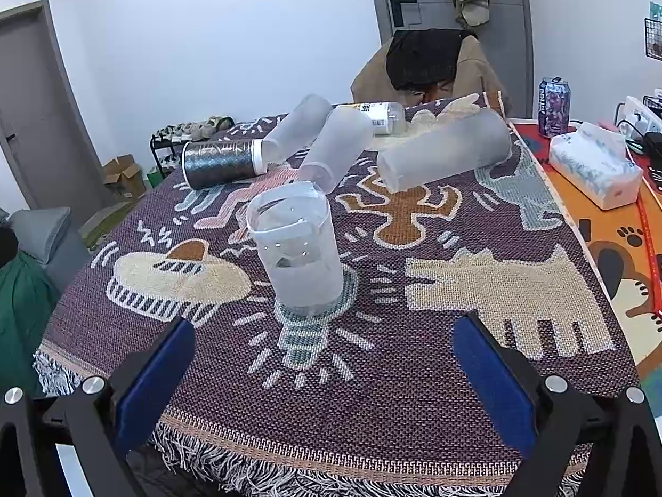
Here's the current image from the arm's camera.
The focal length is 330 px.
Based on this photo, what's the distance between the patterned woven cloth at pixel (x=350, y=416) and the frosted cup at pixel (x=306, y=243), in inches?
5.3 inches
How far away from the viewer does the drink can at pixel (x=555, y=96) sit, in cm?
45.1 centimeters
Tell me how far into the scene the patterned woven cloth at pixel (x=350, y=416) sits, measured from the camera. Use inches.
8.1 inches
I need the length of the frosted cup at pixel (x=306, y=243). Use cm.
11.7 centimeters
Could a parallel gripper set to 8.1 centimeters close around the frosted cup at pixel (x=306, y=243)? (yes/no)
Yes
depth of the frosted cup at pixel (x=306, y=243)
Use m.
0.244 meters
